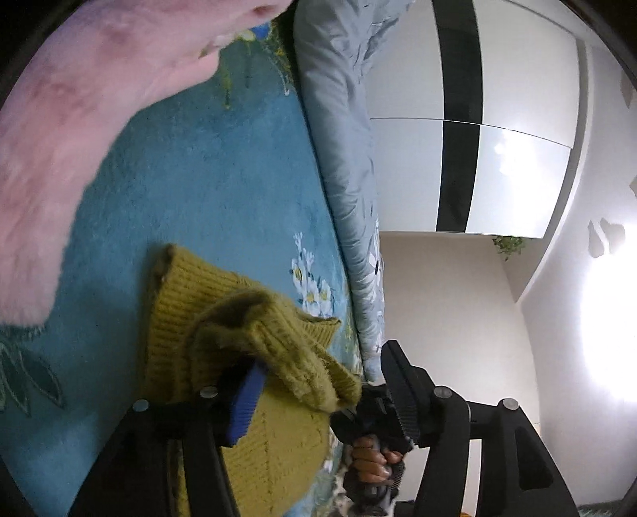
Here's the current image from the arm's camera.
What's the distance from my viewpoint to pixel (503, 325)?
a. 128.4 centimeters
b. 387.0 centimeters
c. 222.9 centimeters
c. 222.9 centimeters
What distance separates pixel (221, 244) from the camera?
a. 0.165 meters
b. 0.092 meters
a. 0.165 meters
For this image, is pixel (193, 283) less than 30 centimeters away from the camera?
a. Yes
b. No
a. Yes
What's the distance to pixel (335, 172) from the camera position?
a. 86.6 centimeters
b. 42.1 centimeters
b. 42.1 centimeters
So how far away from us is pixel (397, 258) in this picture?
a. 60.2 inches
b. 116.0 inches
b. 116.0 inches
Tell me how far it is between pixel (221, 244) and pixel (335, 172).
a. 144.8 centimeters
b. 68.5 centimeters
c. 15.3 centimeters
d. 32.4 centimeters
d. 32.4 centimeters
